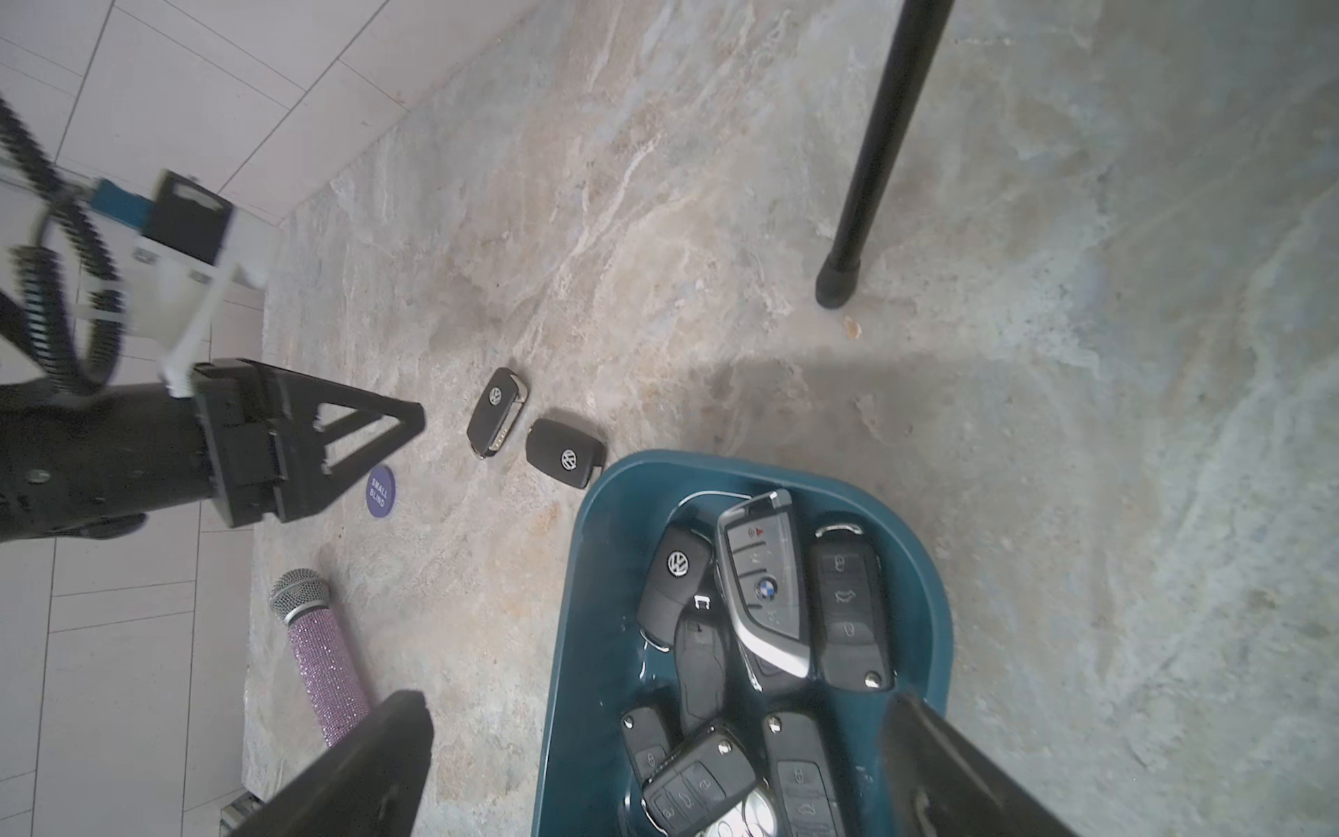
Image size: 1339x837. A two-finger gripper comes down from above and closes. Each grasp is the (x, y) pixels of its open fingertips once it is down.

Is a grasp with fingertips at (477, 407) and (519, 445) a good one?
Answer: Yes

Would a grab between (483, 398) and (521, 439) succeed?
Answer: Yes

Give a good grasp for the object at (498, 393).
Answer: [[497, 469], [510, 360]]

